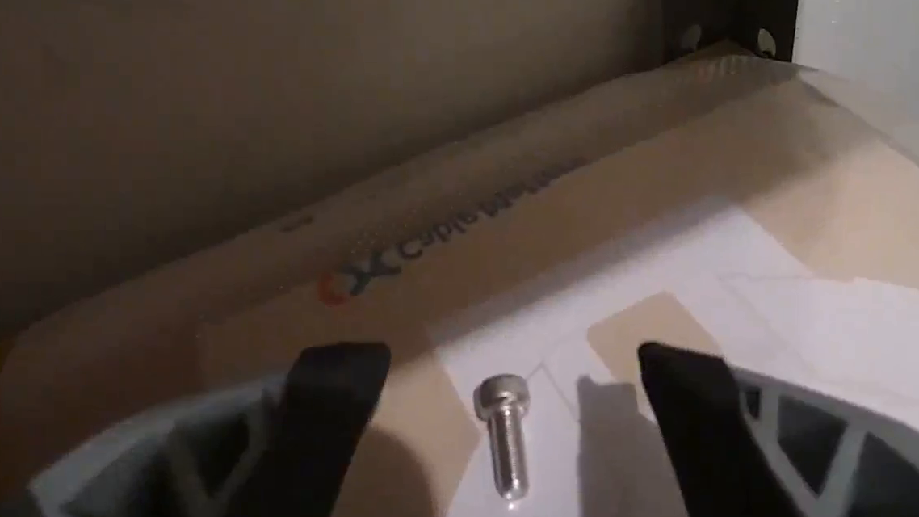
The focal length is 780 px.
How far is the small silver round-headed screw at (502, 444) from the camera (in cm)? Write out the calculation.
Actual size ≈ 2.5 cm
Edges: (502, 374), (502, 498)
Apparent size = 498 - 374 = 124 px
Depth = focal length · actual size / apparent size = 780 · 2.5 / 124 = 15.7 cm
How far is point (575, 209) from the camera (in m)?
0.199
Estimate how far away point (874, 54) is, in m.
0.412
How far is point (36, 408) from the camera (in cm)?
17.1
